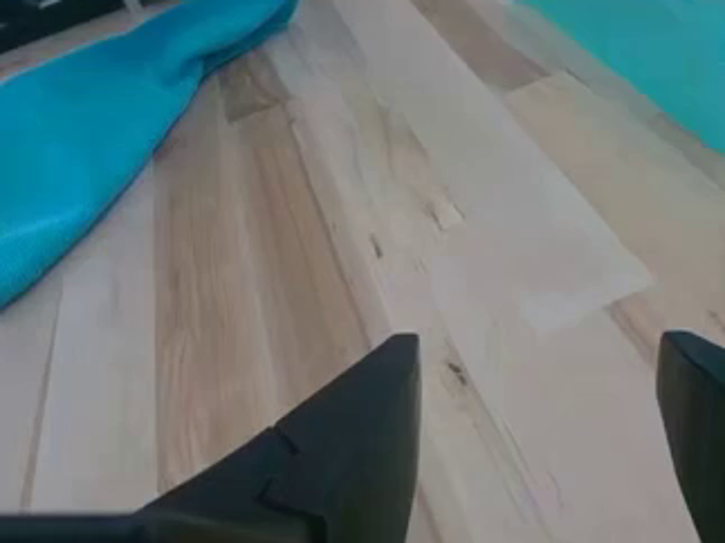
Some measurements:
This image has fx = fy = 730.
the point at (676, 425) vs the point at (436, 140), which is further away the point at (436, 140)
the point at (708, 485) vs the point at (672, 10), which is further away the point at (672, 10)
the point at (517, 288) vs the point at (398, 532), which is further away the point at (517, 288)
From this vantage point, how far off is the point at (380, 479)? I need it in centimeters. 8.0 centimetres
